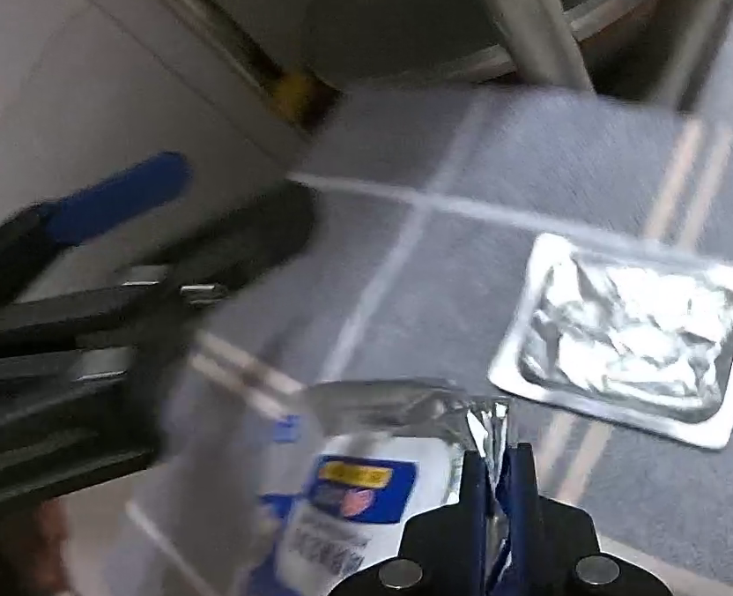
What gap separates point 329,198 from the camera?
1.066 ft

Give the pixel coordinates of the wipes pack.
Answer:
[359, 501]

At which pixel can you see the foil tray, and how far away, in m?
(636, 342), 0.182 m

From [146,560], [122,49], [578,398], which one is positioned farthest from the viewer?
[122,49]

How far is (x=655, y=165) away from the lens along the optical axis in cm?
21.1

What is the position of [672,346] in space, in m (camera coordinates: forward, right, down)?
(0.174, 0.110, 0.017)

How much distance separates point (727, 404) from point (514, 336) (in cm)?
9.1

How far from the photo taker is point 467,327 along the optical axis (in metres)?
0.23

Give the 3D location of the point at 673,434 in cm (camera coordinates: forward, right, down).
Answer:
(16.4, 10.6, 4.8)

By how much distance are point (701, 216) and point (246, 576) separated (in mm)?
277

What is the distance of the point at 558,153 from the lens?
243mm

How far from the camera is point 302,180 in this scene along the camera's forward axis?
0.35 metres

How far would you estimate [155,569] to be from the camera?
11.63 inches

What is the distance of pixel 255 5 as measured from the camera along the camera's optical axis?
1.767 ft

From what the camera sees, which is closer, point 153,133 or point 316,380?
point 316,380

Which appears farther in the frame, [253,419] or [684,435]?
[253,419]

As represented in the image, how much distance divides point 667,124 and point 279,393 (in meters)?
0.24

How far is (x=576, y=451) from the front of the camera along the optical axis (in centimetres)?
18.7

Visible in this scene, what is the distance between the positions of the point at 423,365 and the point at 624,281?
0.10 m
